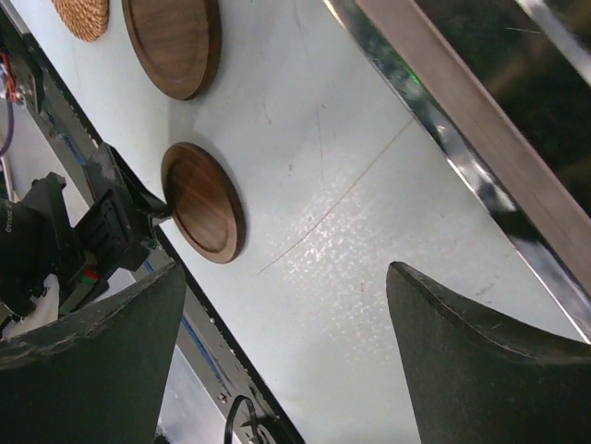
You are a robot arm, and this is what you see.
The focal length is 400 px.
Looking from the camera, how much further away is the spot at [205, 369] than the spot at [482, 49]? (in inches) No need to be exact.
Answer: Approximately 11 inches.
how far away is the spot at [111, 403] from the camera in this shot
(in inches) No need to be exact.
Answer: 3 inches or so.
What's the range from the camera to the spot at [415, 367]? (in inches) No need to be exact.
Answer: 5 inches.
